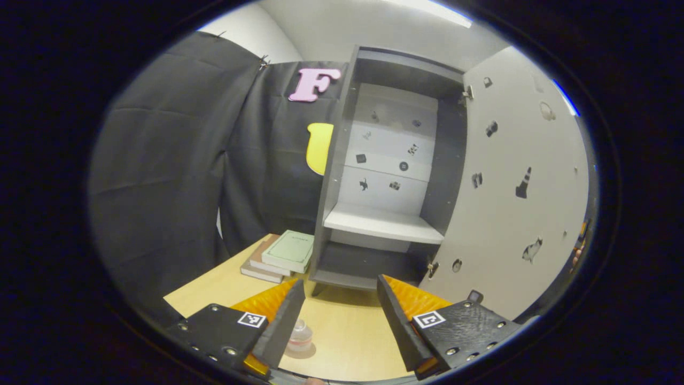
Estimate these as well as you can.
From where the camera is, is the point at (230, 301) the more distant one compared to the point at (287, 100)? (yes/no) No.
What's the depth of the point at (219, 159) in this frame in centimeters? Tell me briefly. It's 78.3 centimetres away.
How much farther than the point at (467, 105) is the point at (443, 161) from the camera in centimeters? Tell me briefly. Just about 18.9 centimetres.
I'd like the distance from the camera to the point at (427, 117). I need it in centimeters. Tell me briefly. Around 61.0 centimetres.
